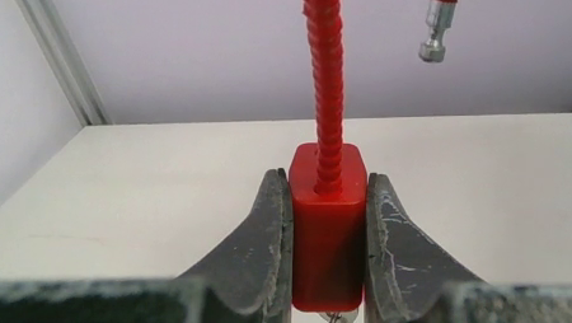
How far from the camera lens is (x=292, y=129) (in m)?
0.70

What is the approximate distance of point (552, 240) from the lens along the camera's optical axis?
46.0cm

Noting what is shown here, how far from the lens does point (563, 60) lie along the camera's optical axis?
612 millimetres

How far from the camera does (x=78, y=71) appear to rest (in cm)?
82.6

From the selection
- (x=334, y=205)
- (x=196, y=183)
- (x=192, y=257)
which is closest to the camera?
(x=334, y=205)

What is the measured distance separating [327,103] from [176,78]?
2.351ft

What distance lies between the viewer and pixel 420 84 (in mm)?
687

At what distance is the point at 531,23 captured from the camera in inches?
23.47

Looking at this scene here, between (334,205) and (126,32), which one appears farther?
(126,32)

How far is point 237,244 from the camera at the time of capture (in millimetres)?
97

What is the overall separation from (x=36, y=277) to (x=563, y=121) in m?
0.59

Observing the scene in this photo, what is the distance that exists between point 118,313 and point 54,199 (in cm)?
72.8

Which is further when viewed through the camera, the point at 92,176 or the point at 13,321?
the point at 92,176

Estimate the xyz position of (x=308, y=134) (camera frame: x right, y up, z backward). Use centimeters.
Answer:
(2.9, 3.5, -68.3)

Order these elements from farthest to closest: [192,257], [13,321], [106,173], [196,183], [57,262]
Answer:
[106,173] > [196,183] > [57,262] > [192,257] > [13,321]

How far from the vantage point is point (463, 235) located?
0.49 meters

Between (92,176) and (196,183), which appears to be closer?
(196,183)

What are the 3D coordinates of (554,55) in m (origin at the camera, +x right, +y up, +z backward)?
(0.320, 0.126, -0.611)

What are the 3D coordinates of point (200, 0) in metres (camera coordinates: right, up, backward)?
(-0.109, 0.207, -0.703)

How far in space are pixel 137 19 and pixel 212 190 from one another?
0.28 meters

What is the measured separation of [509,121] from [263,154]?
293mm

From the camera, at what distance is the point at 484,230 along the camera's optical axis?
489mm

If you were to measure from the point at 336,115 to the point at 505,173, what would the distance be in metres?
0.49
